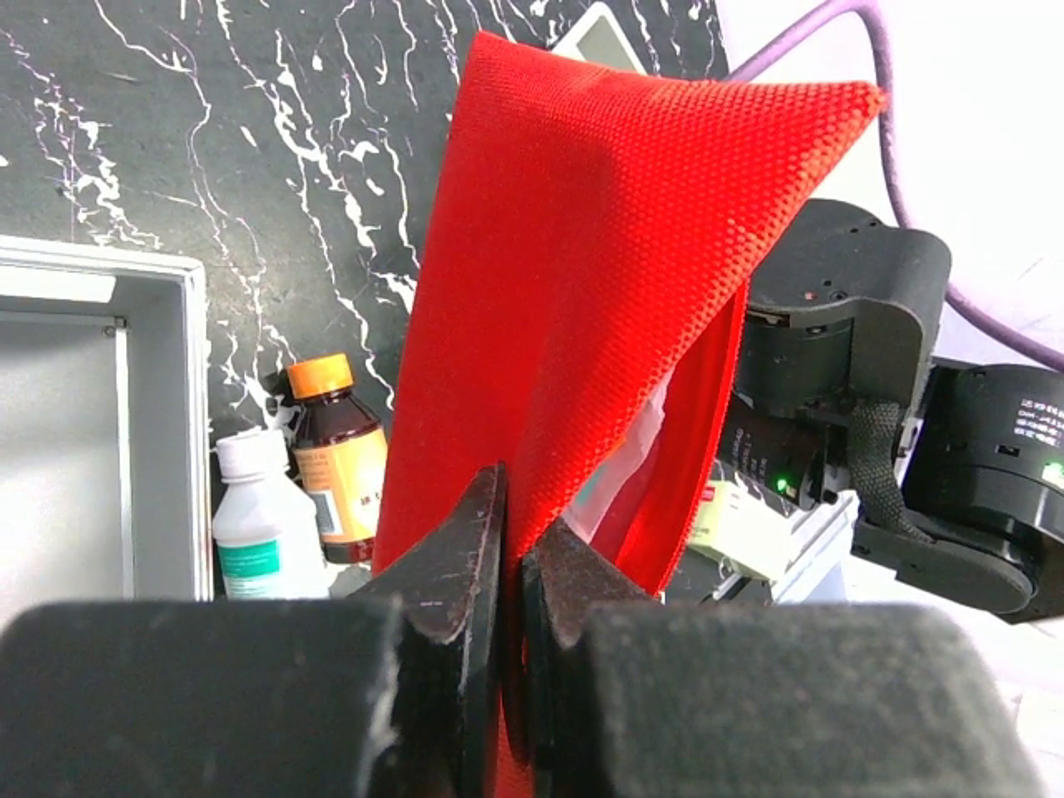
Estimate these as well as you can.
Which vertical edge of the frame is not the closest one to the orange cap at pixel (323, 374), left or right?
right
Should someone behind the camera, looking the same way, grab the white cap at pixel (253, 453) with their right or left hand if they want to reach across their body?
right
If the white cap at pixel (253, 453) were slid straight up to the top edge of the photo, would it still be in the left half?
yes
